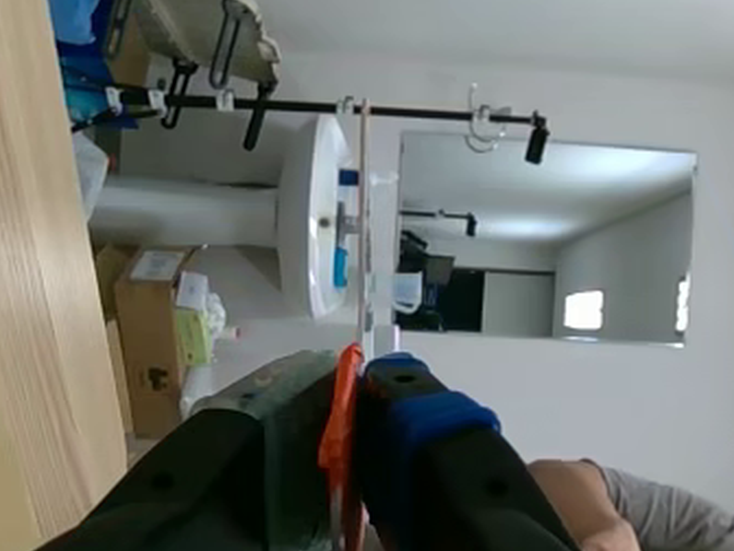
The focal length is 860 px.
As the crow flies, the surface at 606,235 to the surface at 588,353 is 0.4 metres.
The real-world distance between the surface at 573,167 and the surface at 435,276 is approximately 0.5 metres.
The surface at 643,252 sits 2.6 metres from the camera.
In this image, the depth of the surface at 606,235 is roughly 2.6 metres.
